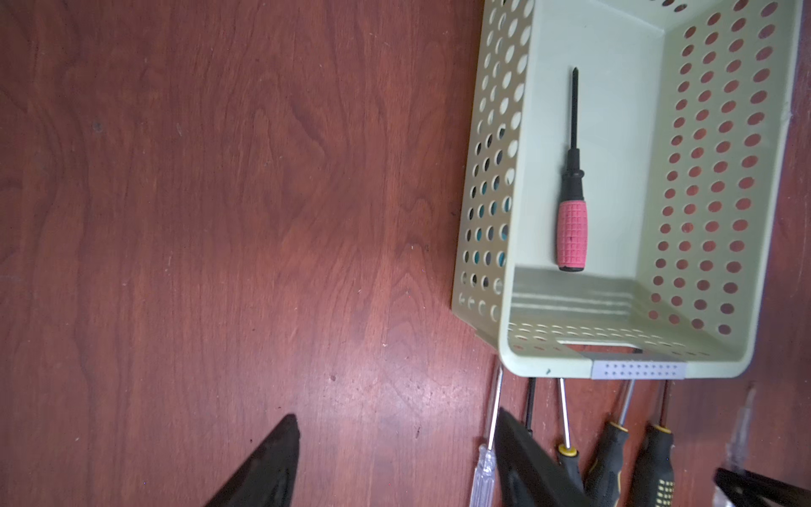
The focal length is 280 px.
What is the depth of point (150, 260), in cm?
18.1
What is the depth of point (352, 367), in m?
0.215
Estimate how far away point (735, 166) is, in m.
0.217
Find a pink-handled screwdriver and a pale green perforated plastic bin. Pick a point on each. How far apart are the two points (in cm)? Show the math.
Pink-handled screwdriver: pixel (572, 217), depth ≈ 23.5 cm
Pale green perforated plastic bin: pixel (685, 67), depth ≈ 25.2 cm
Offset across the image ≈ 16.8 cm
Depth offset = 25.2 − 23.5 = 1.7 cm
Total distance = √(offset across the image² + depth offset²) = √(16.8² + 1.7²) = 16.9 cm
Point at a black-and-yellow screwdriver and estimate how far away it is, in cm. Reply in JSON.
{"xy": [651, 483], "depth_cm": 27.4}
